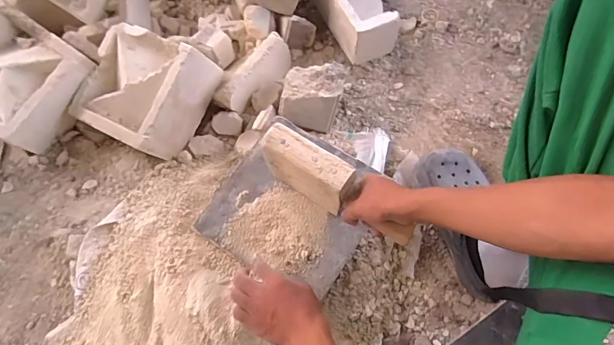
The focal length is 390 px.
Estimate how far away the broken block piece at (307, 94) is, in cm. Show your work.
Opposite edges: (323, 64), (323, 134)
True size ≈ 13.3 cm
Size in pixels = 134 - 64 = 70 px
Depth = focal length * true size / size in pixels = 390 * 13.3 / 70 = 74.1 cm
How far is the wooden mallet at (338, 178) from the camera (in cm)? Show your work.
Opposite edges: (264, 136), (413, 235)
True size ≈ 27.1 cm
Size in pixels = sqrt((413 - 264)^2 + (235 - 136)^2) = 179 px
Depth = focal length * true size / size in pixels = 390 * 27.1 / 179 = 59.0 cm
